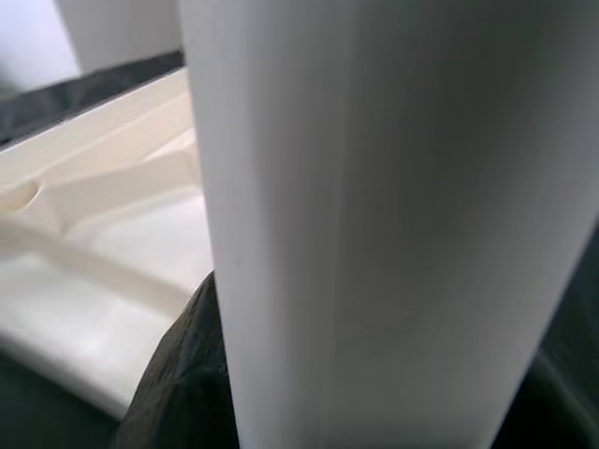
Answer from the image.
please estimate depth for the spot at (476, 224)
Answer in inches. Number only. 1.8
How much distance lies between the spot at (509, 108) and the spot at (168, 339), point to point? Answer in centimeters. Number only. 6.2
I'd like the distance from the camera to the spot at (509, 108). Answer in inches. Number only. 1.6
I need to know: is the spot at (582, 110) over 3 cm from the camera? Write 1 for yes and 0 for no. 1
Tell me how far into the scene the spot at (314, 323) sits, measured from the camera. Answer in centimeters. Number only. 5.4
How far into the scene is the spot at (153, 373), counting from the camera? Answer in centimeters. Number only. 6.2
